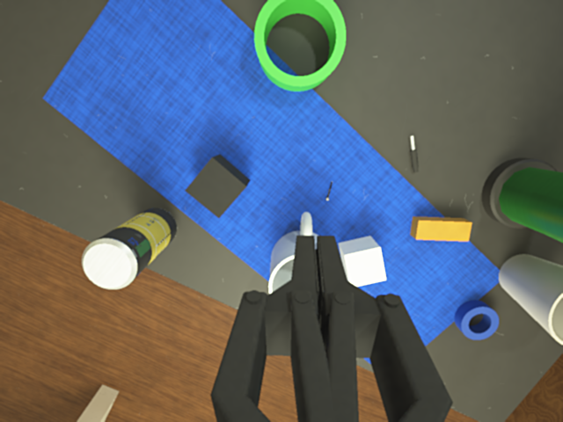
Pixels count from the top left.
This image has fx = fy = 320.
1. Estimate, in the real 3D scene, the distance from the plug near (413, 156) to point (500, 206).
127 mm
2. Assess if the can near (128, 249) is at a larger distance from the camera than the block near (440, 229). True or false?
false
3. Let me know the depth of point (192, 345).
1347 mm
